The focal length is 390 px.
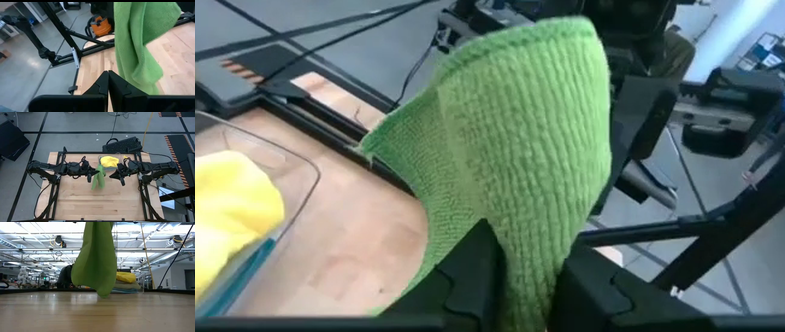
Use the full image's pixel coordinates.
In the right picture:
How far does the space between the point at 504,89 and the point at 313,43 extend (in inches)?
118.96

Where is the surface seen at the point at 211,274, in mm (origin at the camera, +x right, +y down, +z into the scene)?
(-229, 89, 311)

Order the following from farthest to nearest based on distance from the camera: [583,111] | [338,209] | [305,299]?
[338,209] → [305,299] → [583,111]

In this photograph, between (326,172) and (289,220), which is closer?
(289,220)

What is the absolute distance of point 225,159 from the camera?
1.250ft

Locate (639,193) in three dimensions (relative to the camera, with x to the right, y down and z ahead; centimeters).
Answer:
(39.3, 7.3, 103.0)

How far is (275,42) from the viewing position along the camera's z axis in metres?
2.493

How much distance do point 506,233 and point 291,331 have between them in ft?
0.194

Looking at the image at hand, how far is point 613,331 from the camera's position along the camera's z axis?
58 millimetres

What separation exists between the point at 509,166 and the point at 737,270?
361.5 cm

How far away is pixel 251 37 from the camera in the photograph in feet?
7.878

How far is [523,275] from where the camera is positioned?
8.8 centimetres

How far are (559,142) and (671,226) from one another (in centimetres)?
59.1

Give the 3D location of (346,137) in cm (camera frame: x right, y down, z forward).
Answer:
(-25.0, -5.0, 67.1)

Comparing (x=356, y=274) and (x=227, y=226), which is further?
(x=356, y=274)

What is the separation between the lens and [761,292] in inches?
116.22

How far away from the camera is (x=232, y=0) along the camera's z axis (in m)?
2.622

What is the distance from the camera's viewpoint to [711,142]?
246 mm

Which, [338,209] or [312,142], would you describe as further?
[312,142]

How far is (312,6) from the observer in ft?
10.432

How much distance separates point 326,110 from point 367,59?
2.382 meters

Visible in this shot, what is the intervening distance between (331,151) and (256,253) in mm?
263

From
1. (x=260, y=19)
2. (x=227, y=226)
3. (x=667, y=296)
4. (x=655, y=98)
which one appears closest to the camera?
(x=667, y=296)
